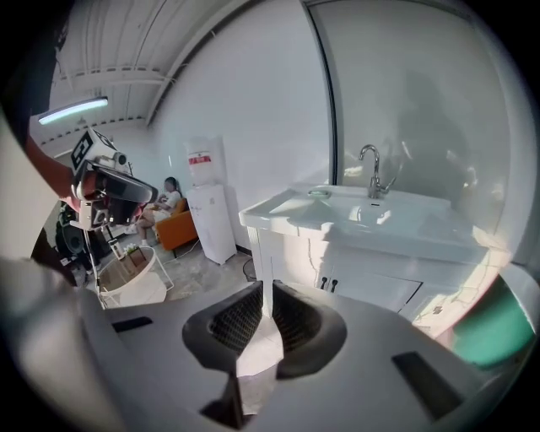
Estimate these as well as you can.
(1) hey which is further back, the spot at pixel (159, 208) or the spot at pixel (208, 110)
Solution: the spot at pixel (159, 208)
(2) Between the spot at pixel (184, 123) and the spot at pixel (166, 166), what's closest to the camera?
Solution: the spot at pixel (184, 123)
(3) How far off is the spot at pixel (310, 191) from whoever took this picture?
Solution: roughly 0.71 m
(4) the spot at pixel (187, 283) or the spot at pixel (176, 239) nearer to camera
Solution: the spot at pixel (187, 283)
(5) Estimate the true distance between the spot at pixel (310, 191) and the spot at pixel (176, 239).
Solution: roughly 1.69 m
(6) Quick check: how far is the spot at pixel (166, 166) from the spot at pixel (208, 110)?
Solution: roughly 1.96 m
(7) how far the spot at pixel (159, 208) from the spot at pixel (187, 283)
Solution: roughly 1.54 m
